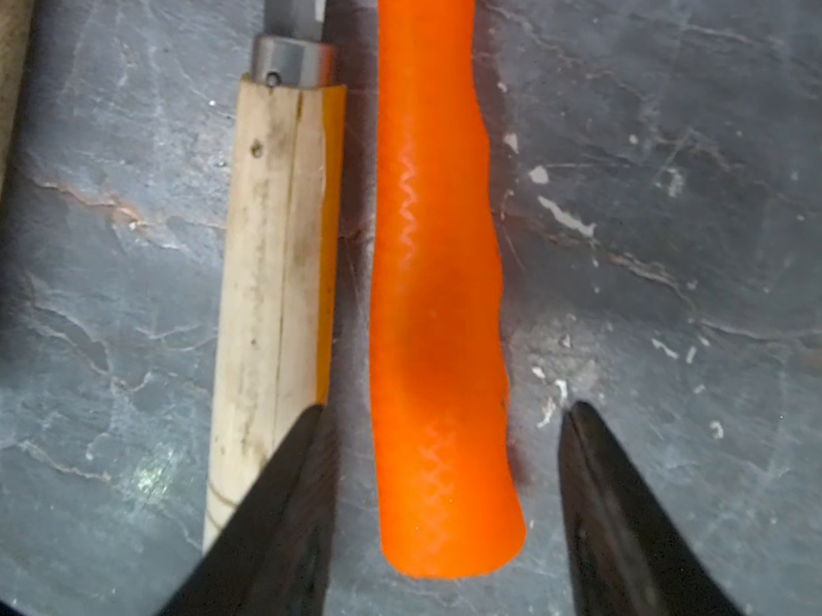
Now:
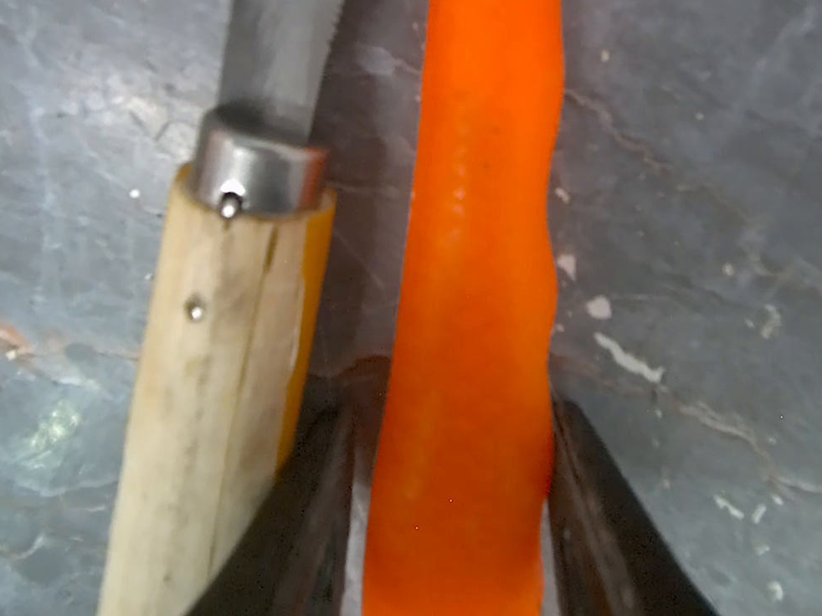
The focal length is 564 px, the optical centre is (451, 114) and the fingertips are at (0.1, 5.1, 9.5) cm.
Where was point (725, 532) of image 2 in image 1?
[664, 372]
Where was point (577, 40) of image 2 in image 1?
out of view
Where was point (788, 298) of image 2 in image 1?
[686, 161]
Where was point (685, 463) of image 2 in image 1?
[622, 307]
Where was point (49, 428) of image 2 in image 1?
[156, 283]
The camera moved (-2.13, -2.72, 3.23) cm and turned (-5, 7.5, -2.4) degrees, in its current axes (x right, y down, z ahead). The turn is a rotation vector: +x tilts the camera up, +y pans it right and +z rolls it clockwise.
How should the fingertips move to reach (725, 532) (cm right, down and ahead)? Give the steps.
Match in image 1: (664, 372)
Lens distortion: small
With the camera's turn undone = (664, 372) rotated by (5, -7.5, 2.4) degrees = (568, 313)
Disparity in y = 313 - 532 = -219 px
Pixels from centre = 313 - 114 = 199 px
Depth = (focal length · move down - pixels from centre · move ahead) / disparity = (564 · (-2.72) - 199 · 3.23) / (-219) = (-1534.08 - 642.77) / (-219) = -2176.85 / (-219) = 9.9 cm
Right of the camera ≈ 4.8 cm
Down from the camera ≈ 6.9 cm
From the fingertips = (right, down, depth) - fingertips = (4.8, 6.9, 9.9) - (0.1, 5.1, 9.5) = (4.7, 1.8, 0.4) cm
Between the fingers? maybe
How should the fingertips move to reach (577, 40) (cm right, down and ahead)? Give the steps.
Match in image 1: out of view, so can't triangulate
Estimated depth ≈ 8.0 cm
Right of the camera = (x - centre x) · depth / focal length = (577 - 451) · 8.0 / 564 = 1.8 cm
Down from the camera = (y - centre y) · depth / focal length = (40 - 114) · 8.0 / 564 = -1.0 cm
From the fingertips = (right, down, depth) - fingertips = (1.8, -1.0, 8.0) - (0.1, 5.1, 9.5) = (1.7, -6.1, -1.5) cm
Between the fingers? no
